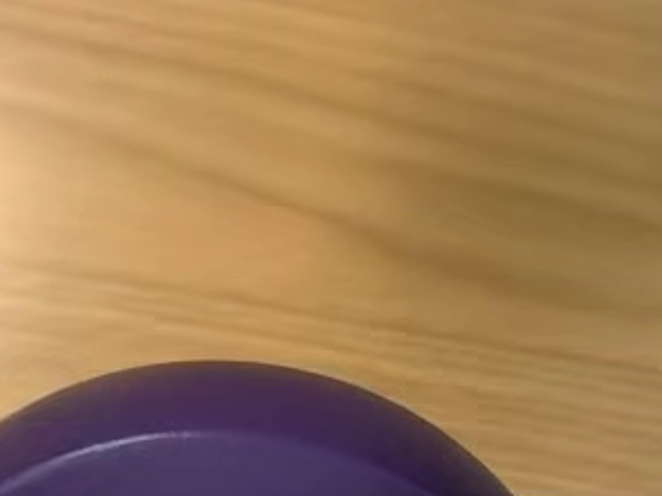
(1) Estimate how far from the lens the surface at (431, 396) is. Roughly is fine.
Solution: about 23 cm
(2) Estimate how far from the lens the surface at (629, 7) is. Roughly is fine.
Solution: about 22 cm
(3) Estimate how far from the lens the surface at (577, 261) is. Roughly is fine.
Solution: about 23 cm
